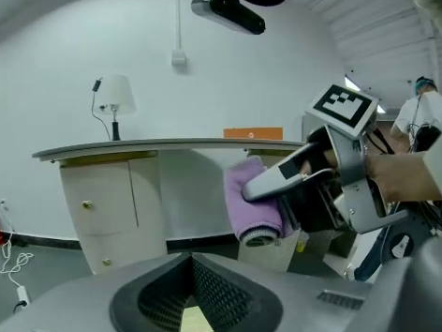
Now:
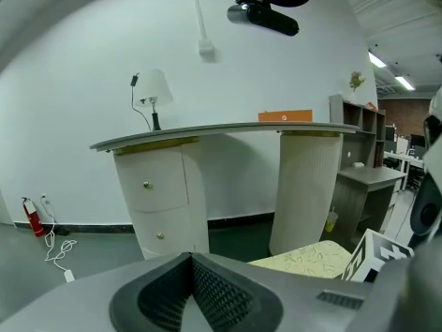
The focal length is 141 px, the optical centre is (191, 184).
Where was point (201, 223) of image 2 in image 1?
[156, 245]
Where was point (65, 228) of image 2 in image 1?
[22, 239]
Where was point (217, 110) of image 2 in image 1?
[185, 123]
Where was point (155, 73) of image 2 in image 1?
[120, 79]
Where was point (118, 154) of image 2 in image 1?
[63, 166]
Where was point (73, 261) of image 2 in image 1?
[28, 276]
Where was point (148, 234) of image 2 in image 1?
[95, 259]
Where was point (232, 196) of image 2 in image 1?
[198, 215]
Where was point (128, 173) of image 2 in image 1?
[74, 187]
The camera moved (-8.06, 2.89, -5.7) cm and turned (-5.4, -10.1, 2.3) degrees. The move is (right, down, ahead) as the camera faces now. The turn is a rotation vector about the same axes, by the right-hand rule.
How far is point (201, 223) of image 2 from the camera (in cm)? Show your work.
In image 1: (156, 245)
Lens distortion: too large to triangulate
Depth ~ 64.7 cm
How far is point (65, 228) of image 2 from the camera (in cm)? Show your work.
In image 1: (22, 239)
Lens distortion: too large to triangulate
Depth ~ 118.6 cm
